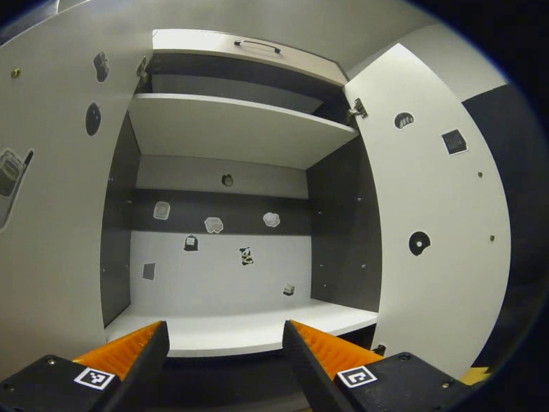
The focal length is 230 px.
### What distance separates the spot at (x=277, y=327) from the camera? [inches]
roughly 13.0 inches

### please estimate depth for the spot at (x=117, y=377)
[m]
roughly 0.048 metres

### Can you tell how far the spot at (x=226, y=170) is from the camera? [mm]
roughly 575 millimetres

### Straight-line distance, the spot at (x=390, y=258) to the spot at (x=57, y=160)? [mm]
roughly 488 millimetres

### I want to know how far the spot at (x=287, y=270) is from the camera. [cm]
roughly 57.8 centimetres

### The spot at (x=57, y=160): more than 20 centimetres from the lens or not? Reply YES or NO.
NO

